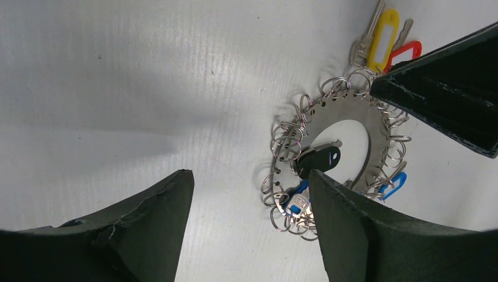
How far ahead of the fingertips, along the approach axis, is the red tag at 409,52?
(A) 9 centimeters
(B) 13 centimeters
(B)
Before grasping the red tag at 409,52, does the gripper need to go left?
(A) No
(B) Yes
(A)
